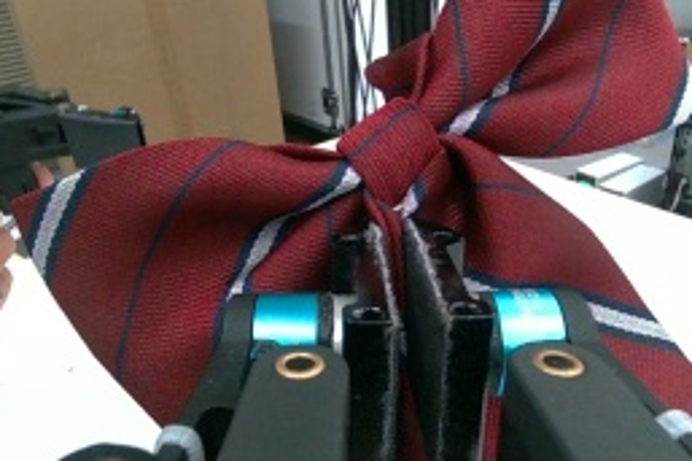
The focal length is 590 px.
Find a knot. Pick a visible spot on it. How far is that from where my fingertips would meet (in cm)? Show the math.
Where the fingertips would meet: pixel (377, 283), depth ≈ 11.2 cm
Knot: pixel (389, 146), depth ≈ 10.4 cm
Forward = object depth − fingertip depth = 10.4 − 11.2 = -0.8 cm
Right of the fingertips ≈ 0.1 cm
Down from the fingertips ≈ -2.5 cm
Total distance = √(forward² + right² + down²) = √((-0.8)² + 0.1² + (-2.5)²) = 2.6 cm
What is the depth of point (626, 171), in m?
1.709
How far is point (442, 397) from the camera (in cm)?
8.1
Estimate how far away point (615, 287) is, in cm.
11.2
